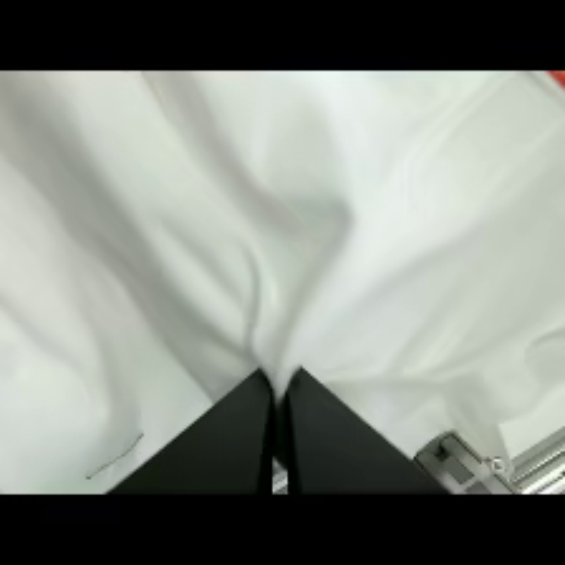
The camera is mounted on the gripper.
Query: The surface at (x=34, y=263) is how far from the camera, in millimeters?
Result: 300 mm
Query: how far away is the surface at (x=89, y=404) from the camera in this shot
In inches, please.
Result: 13.1 in
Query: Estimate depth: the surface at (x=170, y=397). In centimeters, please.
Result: 35.5 cm
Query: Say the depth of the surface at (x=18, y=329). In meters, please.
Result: 0.308 m
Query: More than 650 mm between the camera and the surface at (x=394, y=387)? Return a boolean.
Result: false
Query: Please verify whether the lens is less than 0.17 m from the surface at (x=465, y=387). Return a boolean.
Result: false
